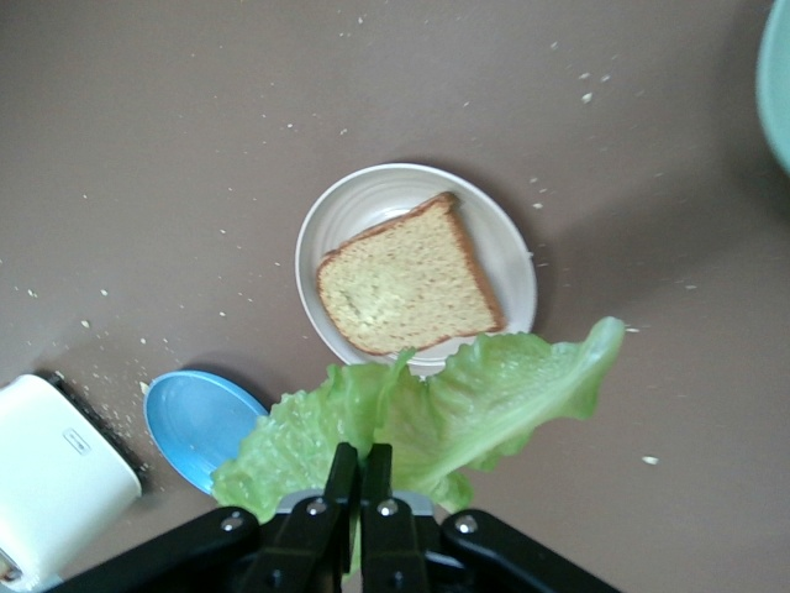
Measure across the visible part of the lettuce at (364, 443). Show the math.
True size ~ 13.8 cm
Opposite edges: (212, 474), (596, 397)
Apparent size = sqrt((596 - 212)**2 + (474 - 397)**2) = 392 px
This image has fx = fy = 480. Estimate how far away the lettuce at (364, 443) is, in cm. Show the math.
Distance from the camera = focal length * true size / apparent size = 480 * 13.8 / 392 = 16.9 cm
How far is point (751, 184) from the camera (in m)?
0.293
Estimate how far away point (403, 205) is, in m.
0.368
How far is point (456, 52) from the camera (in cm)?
32.1
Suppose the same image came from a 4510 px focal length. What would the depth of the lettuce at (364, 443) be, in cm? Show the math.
Distance from the camera = focal length * true size / apparent size = 4510 * 13.8 / 392 = 158.8 cm
